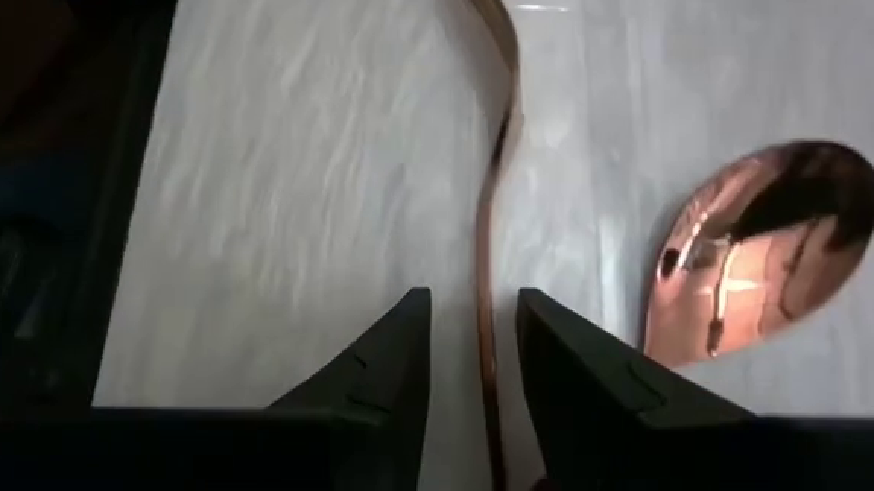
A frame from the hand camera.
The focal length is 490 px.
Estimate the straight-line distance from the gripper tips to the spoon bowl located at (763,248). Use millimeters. 61 millimetres.
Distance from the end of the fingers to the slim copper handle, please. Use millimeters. 11 millimetres.
